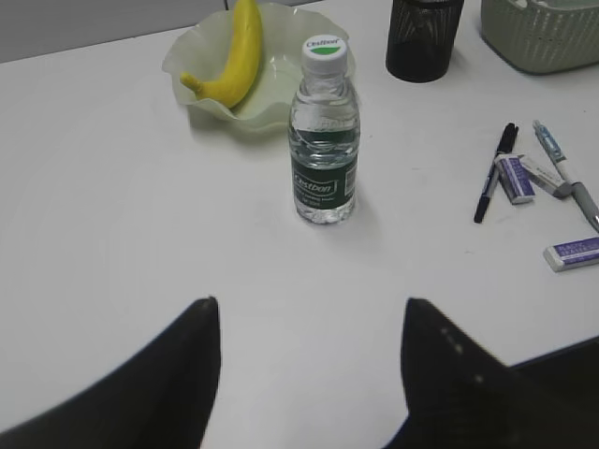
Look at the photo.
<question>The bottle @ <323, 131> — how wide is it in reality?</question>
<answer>56 mm</answer>
